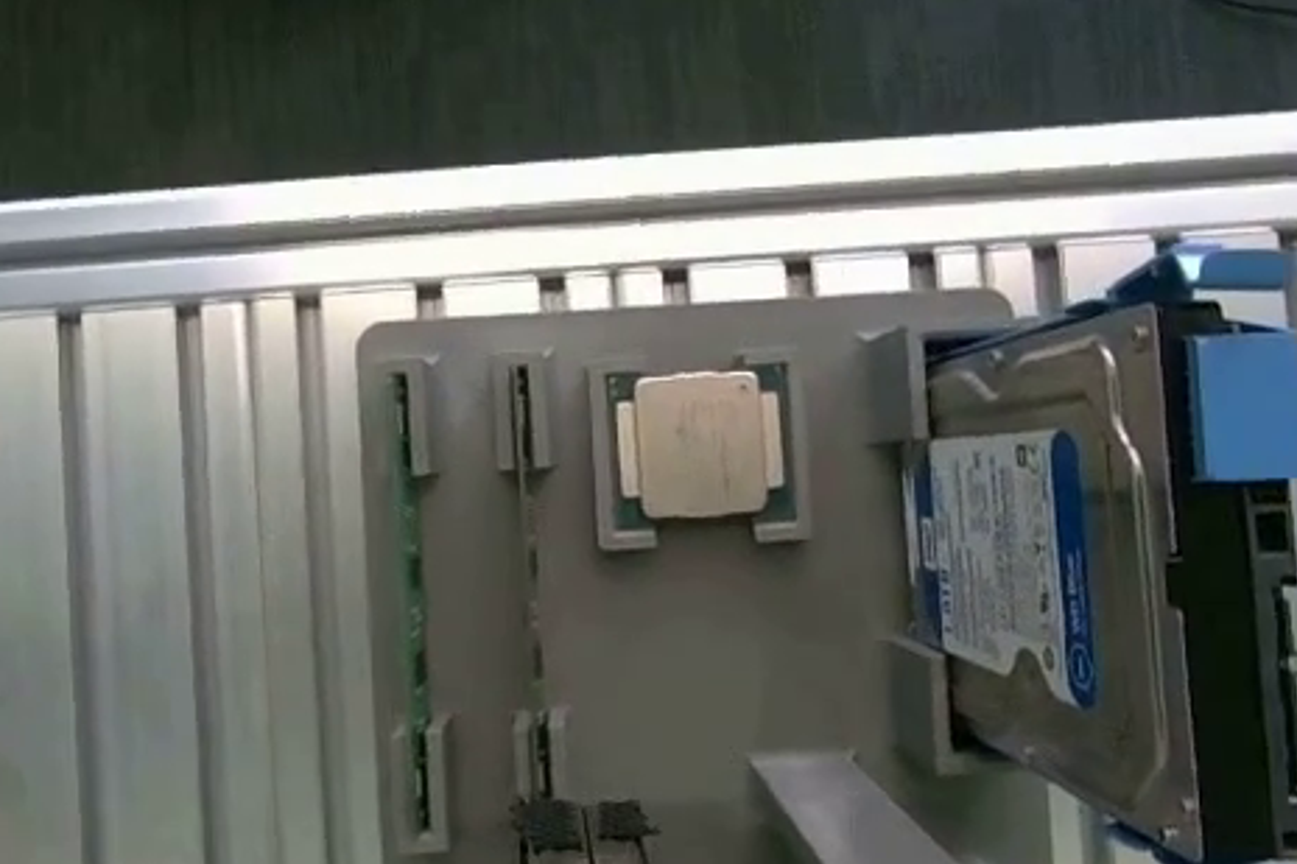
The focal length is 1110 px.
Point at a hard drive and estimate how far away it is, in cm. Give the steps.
Location: (1102, 580)
Edges: (1083, 319), (1129, 828)
Span in the image = sqrt((1129 - 1083)**2 + (828 - 319)**2) = 511 px
Physical span ~ 10.1 cm
Depth = focal length * physical span / span in the image = 1110 * 10.1 / 511 = 21.9 cm
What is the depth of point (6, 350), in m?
0.361
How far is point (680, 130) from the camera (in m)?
1.220
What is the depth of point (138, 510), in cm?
35.7
